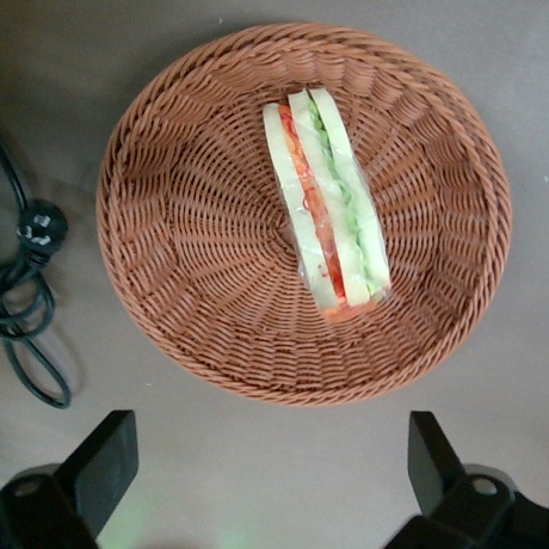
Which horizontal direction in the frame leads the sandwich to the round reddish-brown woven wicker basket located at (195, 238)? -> Left
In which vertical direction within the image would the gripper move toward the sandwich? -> Up
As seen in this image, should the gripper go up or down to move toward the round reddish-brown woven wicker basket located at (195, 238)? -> Up
